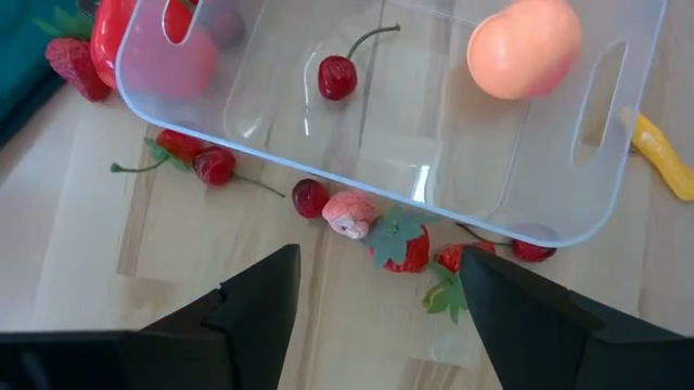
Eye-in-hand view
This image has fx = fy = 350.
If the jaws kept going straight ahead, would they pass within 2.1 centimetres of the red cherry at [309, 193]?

no

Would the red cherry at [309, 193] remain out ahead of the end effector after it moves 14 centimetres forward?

no

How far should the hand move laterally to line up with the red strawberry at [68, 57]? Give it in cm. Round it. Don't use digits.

sixteen centimetres left

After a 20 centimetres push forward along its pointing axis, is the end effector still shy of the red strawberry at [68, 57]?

no

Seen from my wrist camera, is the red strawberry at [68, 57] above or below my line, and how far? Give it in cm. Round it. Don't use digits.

six centimetres up

